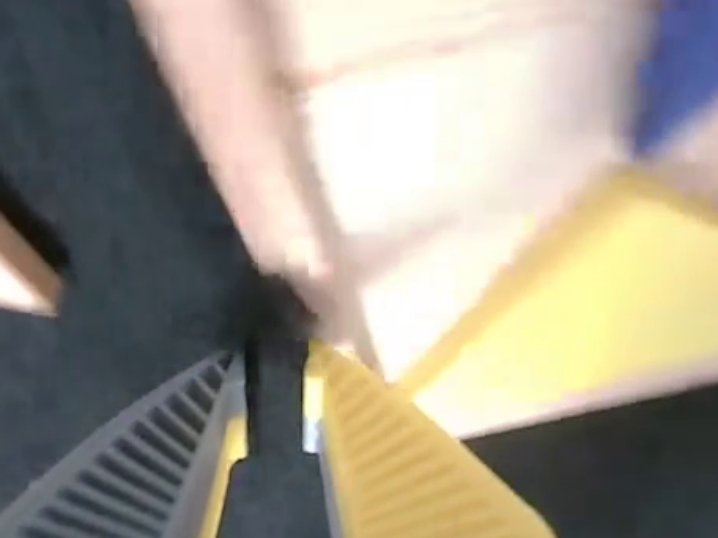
How much distance separates the camera from the spot at pixel (74,93)? Answer in mm. Leave out the unit.
89
Pick the nearer of the spot at pixel (13,203) and the spot at pixel (525,249).
spot at pixel (13,203)
depth check: the spot at pixel (446,287) beyond the spot at pixel (710,485)?
no
